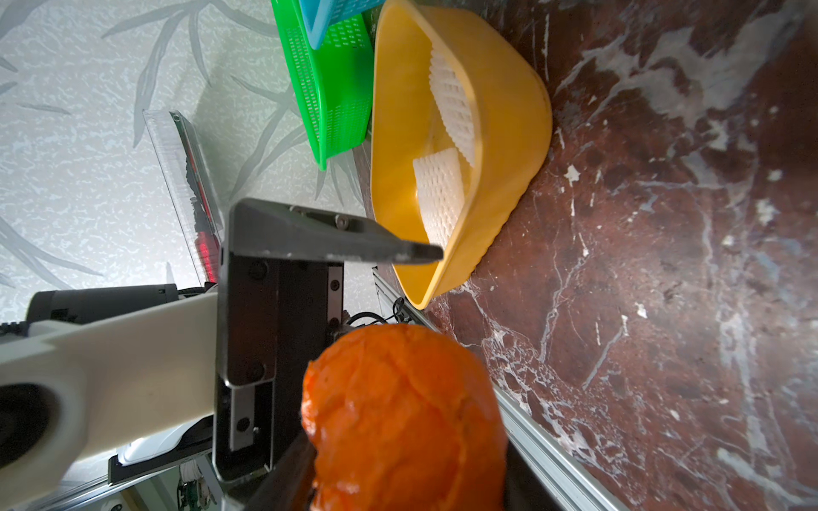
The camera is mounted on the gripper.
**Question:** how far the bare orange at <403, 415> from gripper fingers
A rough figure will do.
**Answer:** about 0.04 m

